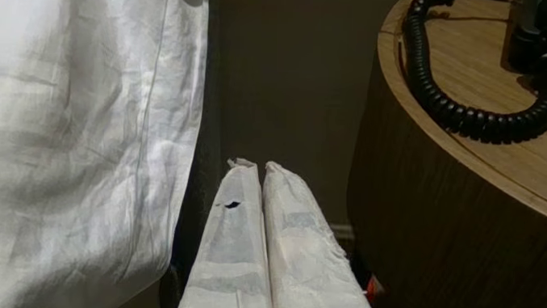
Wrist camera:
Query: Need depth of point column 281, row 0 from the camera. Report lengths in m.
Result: 0.702
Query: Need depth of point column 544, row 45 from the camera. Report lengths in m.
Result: 0.396
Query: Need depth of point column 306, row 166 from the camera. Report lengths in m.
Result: 0.891
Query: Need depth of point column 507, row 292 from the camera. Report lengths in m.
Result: 0.343
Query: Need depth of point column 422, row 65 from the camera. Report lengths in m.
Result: 0.397
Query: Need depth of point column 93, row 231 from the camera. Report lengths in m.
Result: 0.276
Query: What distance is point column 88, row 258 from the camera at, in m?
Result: 0.260
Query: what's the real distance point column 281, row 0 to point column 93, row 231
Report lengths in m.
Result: 0.498
